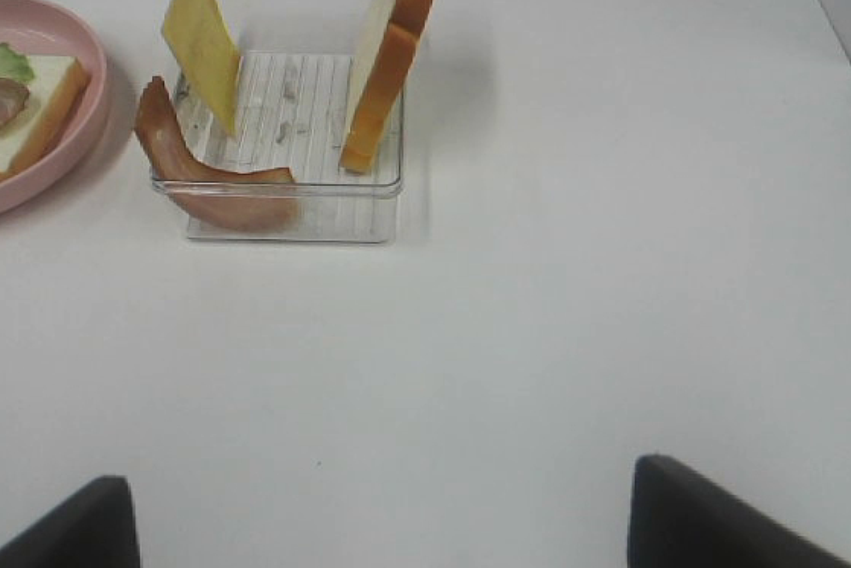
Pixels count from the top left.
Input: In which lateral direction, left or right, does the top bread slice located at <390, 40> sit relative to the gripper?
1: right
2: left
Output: 1: right
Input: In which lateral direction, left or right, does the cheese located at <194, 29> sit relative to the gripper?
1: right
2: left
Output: 2: left
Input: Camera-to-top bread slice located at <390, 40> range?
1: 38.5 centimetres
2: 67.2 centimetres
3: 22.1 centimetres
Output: 1: 38.5 centimetres
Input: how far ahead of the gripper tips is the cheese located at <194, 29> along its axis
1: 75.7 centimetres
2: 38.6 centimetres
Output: 2: 38.6 centimetres
